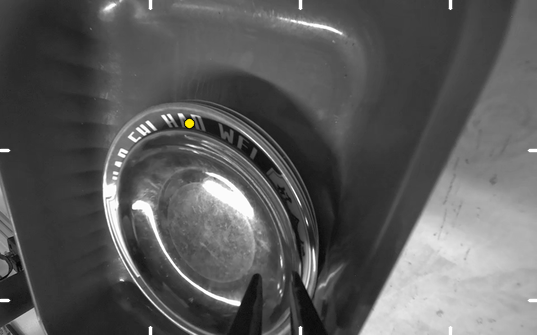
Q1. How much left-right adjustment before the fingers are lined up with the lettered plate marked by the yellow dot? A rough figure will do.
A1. left: 2 inches

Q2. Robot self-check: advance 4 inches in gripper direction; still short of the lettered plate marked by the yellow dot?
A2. no

